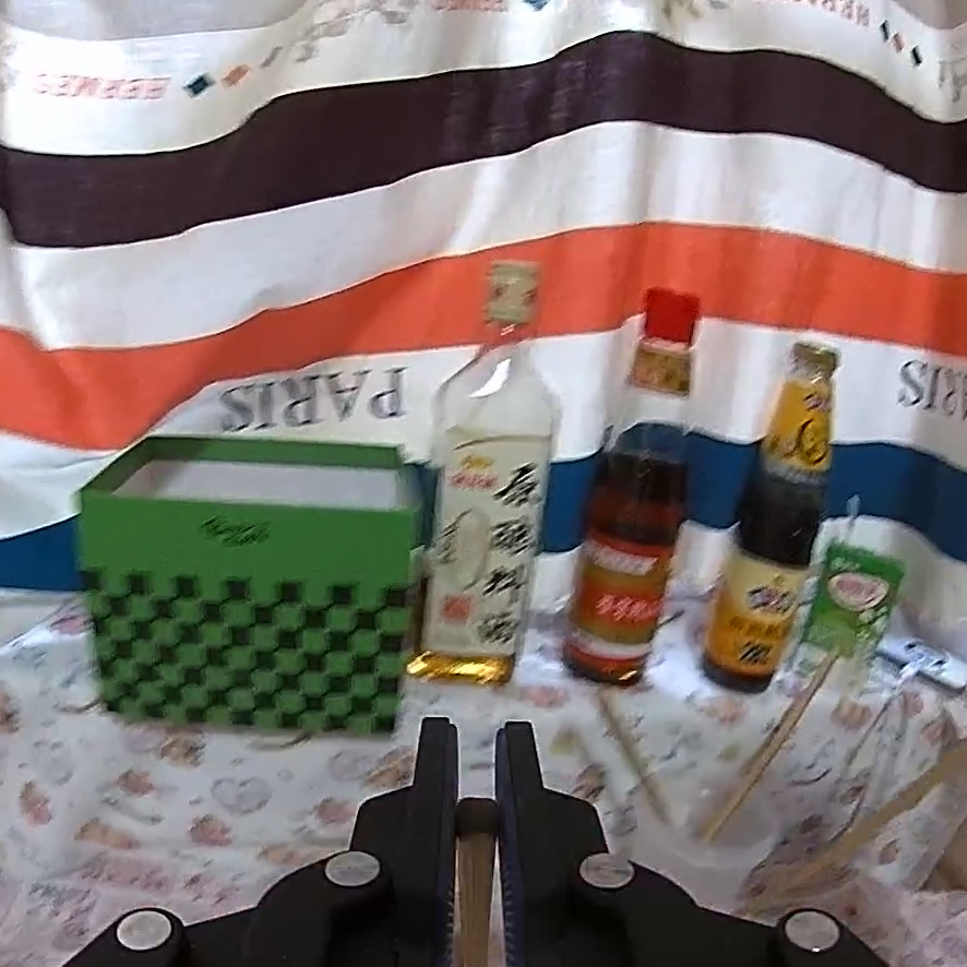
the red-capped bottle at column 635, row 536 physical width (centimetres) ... 5.8
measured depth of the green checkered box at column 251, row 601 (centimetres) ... 32.1
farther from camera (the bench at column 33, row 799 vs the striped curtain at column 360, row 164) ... bench
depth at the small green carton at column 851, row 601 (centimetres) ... 44.5
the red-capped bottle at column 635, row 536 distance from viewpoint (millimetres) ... 400
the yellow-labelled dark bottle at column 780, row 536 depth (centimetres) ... 40.2
